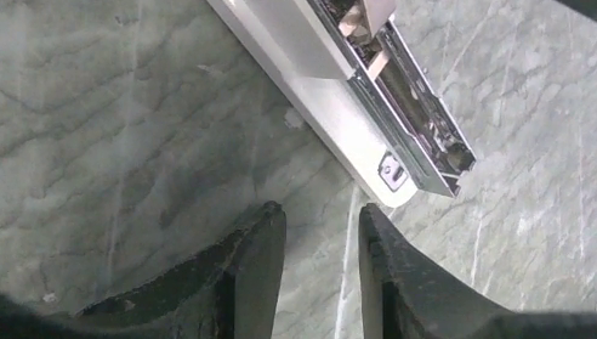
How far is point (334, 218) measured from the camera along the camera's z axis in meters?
0.169

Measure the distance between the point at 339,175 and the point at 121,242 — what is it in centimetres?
6.8

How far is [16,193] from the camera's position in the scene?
11.3 centimetres

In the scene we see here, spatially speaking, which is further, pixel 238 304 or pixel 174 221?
pixel 174 221

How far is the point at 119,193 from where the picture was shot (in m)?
0.126

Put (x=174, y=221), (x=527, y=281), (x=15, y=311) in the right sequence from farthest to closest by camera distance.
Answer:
(x=527, y=281)
(x=174, y=221)
(x=15, y=311)

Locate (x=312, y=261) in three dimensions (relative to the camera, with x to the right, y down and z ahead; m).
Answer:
(0.005, 0.029, 0.168)

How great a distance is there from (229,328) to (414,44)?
11.9 centimetres

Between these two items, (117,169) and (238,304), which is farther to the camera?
(117,169)

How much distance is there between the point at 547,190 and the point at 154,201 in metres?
0.197

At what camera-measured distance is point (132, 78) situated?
0.122m

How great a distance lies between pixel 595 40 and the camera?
246 millimetres

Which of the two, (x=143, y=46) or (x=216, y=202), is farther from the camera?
(x=216, y=202)

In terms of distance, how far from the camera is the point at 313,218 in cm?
16.4

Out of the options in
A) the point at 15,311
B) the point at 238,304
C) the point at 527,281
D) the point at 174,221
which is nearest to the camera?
the point at 15,311

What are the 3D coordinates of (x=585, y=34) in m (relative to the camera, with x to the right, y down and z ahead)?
(0.137, -0.064, 0.238)

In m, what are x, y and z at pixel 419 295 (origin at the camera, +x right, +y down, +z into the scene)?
(0.019, 0.020, 0.081)

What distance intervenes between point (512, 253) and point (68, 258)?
0.195 meters

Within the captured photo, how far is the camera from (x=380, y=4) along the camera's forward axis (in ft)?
0.359

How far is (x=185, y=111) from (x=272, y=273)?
4.8cm

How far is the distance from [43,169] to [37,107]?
0.013 metres

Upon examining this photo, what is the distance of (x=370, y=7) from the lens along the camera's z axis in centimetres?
10.8

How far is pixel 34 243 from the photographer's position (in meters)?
0.118
